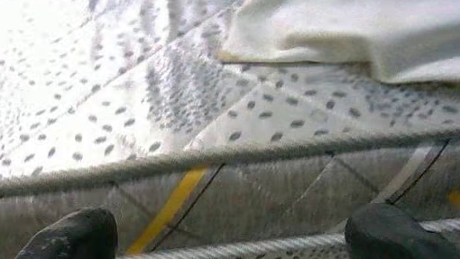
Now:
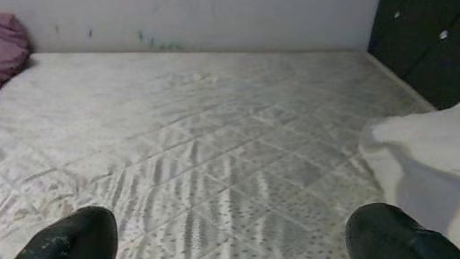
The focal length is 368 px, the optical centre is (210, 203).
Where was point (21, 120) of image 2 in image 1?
out of view
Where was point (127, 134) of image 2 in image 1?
out of view
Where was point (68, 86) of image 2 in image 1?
out of view
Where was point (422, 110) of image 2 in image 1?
out of view
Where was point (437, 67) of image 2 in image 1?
out of view
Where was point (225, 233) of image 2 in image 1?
out of view
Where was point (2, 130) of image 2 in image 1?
out of view
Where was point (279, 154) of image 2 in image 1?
out of view
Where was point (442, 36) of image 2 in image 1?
out of view
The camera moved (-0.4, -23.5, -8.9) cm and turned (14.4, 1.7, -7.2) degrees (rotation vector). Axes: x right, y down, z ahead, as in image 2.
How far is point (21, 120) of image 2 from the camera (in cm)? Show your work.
Match in image 1: out of view, so can't triangulate
Depth ≈ 90.3 cm
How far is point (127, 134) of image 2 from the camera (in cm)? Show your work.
Match in image 1: out of view, so can't triangulate
Depth ≈ 84.8 cm
